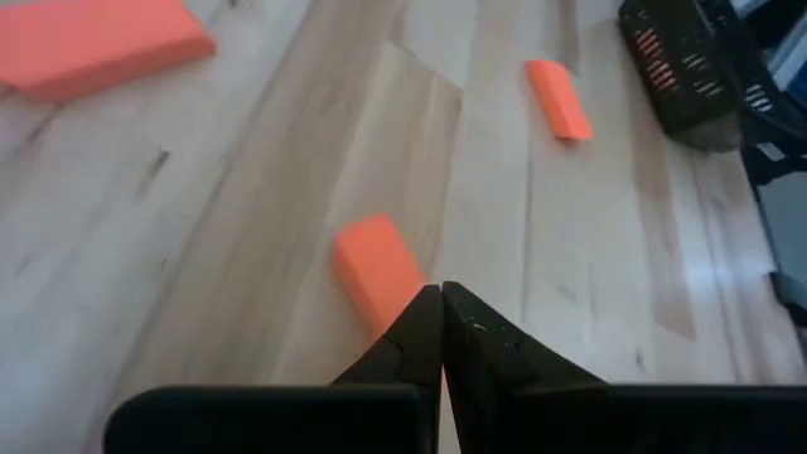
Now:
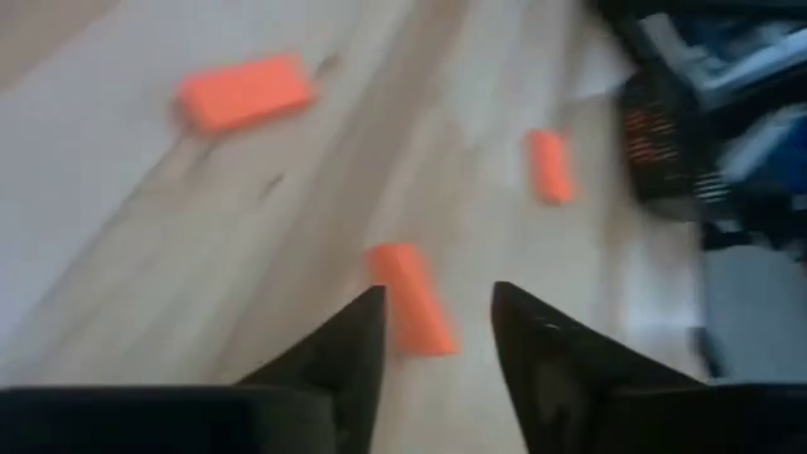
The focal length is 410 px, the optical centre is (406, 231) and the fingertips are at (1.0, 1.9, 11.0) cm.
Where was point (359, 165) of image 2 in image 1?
[296, 127]
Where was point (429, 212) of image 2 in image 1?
[406, 176]
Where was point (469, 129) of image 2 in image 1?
[446, 68]
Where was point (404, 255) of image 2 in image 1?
[373, 236]
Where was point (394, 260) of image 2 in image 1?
[358, 246]
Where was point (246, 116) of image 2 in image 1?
[83, 66]
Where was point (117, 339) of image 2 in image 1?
out of view
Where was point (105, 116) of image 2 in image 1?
out of view
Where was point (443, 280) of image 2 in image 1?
[438, 262]
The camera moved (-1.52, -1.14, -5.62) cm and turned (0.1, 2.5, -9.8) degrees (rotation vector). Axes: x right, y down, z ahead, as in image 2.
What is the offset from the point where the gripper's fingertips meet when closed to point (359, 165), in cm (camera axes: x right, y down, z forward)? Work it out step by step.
Match in image 1: (296, 127)
Lens distortion: small
Without the rotation = (296, 127) rotated by (-0.1, -2.5, 9.8) degrees = (296, 108)
Shift in x = 296 - 359 = -63 px
Pixels from centre = 296 - 406 = -110 px
Depth = (focal length * move right - pixels from centre * move ahead) / shift = (410 * (-1.52) - (-110) * (-5.62)) / (-63) = (-623.2 - 618.2) / (-63) = -1241.4 / (-63) = 19.7 cm
Right of the camera = (x - centre x) * depth / focal length = (359 - 406) * 19.7 / 410 = -2.3 cm
Down from the camera = (y - centre y) * depth / focal length = (165 - 231) * 19.7 / 410 = -3.2 cm
Offset = (right, down, depth) - fingertips = (-2.3, -3.2, 19.7) - (1.0, 1.9, 11.0) = (-3.3, -5.1, 8.7) cm
Would the fingertips close on that exact spot? no
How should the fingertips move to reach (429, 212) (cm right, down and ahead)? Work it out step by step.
Match in image 1: (406, 176)
Lens distortion: small
Without the rotation = (406, 176) rotated by (-0.1, -2.5, 9.8) degrees = (397, 176)
Shift in y = 176 - 212 = -36 px
Pixels from centre = 176 - 231 = -55 px
Depth = (focal length * move down - pixels from centre * move ahead) / shift = (410 * (-1.14) - (-55) * (-5.62)) / (-36) = (-467.4 - 309.1) / (-36) = -776.5 / (-36) = 21.6 cm
Right of the camera = (x - centre x) * depth / focal length = (429 - 406) * 21.6 / 410 = 1.2 cm
Down from the camera = (y - centre y) * depth / focal length = (212 - 231) * 21.6 / 410 = -1.0 cm
Offset = (right, down, depth) - fingertips = (1.2, -1.0, 21.6) - (1.0, 1.9, 11.0) = (0.2, -2.9, 10.6) cm
Would the fingertips close on that exact spot? no
